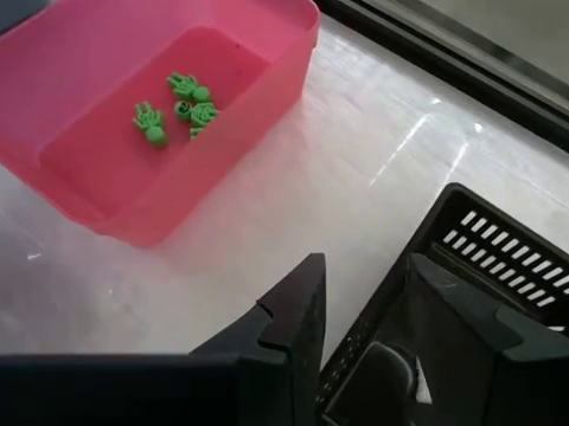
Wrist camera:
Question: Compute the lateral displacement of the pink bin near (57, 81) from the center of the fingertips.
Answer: left by 18.8 cm

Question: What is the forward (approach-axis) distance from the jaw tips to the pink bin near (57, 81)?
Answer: ~15.8 cm

